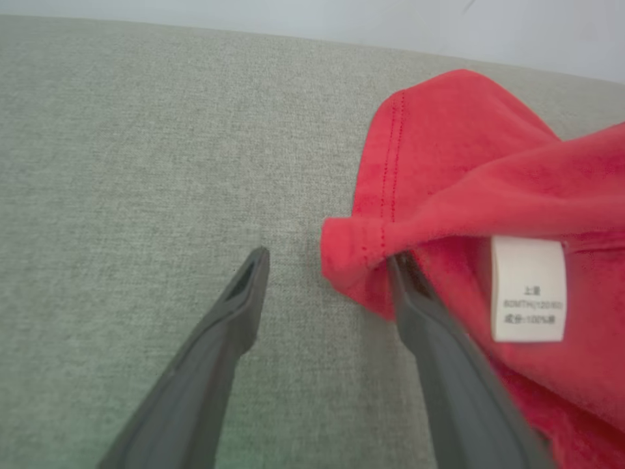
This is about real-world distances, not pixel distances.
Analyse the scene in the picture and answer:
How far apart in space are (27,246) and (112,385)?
0.064m

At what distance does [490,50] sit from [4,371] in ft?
1.751

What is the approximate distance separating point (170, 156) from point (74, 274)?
0.209 feet

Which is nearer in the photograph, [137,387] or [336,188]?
[137,387]

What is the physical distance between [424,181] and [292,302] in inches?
3.34

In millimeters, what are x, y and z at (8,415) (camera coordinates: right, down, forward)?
(-87, 52, 86)

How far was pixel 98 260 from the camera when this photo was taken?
0.114 meters

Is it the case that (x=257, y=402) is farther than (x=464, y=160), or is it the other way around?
(x=464, y=160)

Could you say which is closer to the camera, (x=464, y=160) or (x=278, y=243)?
(x=278, y=243)

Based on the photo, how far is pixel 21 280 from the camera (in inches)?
4.22

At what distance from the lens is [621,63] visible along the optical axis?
0.412 m

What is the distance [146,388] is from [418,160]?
0.146 m

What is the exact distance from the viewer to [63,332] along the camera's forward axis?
100mm

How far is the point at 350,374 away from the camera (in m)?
0.102

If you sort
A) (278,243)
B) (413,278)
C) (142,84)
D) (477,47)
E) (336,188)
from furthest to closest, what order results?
(477,47)
(142,84)
(336,188)
(278,243)
(413,278)

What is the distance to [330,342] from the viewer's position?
0.106 metres

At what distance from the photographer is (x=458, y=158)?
0.501 feet

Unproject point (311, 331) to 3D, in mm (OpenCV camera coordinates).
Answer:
(0, 34, 108)

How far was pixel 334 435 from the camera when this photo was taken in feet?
0.301

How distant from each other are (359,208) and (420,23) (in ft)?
1.189

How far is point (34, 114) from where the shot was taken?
15.5 centimetres

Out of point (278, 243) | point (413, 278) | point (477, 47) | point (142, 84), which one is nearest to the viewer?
point (413, 278)

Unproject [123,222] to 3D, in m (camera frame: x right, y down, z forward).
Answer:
(-0.073, -0.005, 0.124)
